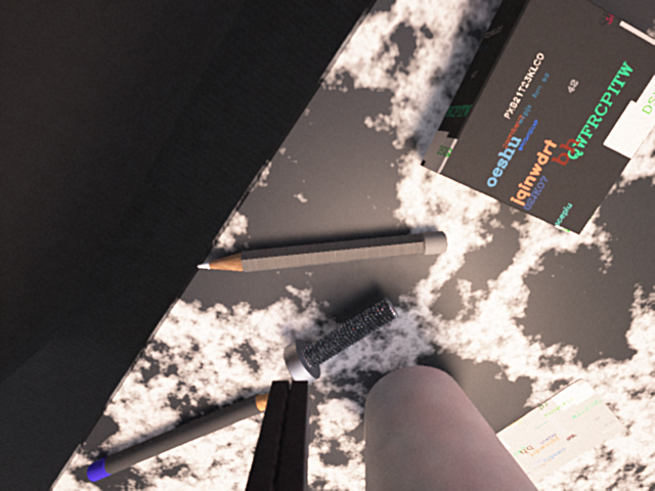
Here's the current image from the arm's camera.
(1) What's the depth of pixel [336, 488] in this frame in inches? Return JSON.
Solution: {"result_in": 9.5}
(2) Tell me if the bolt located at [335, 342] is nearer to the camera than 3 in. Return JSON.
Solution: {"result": false}
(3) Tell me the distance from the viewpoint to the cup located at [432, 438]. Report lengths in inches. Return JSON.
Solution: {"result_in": 6.1}
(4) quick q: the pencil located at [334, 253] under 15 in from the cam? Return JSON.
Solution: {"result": true}
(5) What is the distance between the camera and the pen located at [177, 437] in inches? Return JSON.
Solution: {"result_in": 8.2}
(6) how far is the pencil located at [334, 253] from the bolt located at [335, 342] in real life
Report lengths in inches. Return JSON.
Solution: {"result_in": 1.8}
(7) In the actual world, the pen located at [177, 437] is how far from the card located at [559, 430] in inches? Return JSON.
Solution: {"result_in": 9.1}
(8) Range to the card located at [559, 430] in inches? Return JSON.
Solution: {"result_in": 9.0}
